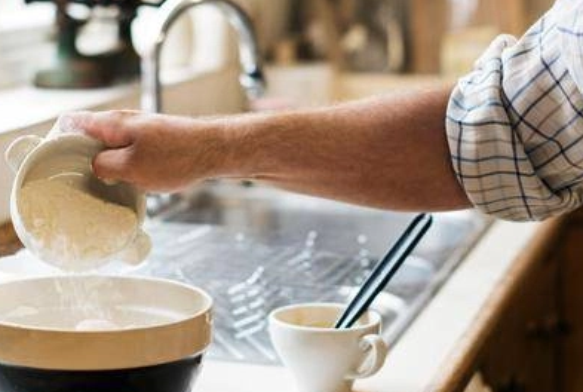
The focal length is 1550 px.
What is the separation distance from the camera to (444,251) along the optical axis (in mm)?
2381

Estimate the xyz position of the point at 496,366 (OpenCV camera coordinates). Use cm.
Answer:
(29, 24, 223)

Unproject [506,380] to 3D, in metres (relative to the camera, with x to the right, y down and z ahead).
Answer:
(0.32, 0.28, 2.34)

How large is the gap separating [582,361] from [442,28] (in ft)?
2.96

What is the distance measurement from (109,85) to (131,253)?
3.63 ft

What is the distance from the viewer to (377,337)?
163 centimetres

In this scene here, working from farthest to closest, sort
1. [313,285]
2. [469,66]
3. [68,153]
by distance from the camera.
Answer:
[469,66], [313,285], [68,153]

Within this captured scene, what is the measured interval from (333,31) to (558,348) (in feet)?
3.22

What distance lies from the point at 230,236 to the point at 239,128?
764 millimetres

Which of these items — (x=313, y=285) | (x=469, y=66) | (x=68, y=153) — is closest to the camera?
(x=68, y=153)

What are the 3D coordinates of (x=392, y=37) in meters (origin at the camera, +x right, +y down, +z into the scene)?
(0.24, -0.37, 3.65)

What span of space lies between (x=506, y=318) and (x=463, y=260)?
0.13m

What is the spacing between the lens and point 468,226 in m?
2.56

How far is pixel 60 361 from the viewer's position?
137 cm

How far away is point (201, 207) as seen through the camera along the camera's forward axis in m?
2.71

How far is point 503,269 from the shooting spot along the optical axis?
226cm

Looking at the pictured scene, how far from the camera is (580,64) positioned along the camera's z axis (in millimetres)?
1521

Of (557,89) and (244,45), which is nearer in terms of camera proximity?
(557,89)

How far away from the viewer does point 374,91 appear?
11.3 feet

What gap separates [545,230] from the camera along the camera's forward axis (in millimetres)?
2598

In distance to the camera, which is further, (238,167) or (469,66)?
(469,66)

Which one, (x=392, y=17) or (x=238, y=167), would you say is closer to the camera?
(x=238, y=167)

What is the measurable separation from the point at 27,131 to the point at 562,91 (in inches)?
35.0
